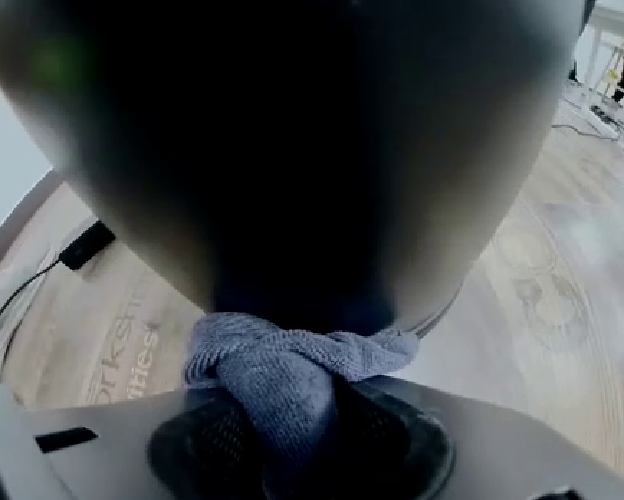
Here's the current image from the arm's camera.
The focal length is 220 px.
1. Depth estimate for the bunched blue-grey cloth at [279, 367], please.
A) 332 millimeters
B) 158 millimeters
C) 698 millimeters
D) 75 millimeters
D
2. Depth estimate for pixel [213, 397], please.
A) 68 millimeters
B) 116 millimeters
A
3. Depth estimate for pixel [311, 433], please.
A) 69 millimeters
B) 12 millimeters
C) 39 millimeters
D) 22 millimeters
A
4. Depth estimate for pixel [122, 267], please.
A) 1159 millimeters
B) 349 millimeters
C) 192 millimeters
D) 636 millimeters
C
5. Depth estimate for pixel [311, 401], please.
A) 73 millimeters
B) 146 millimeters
A
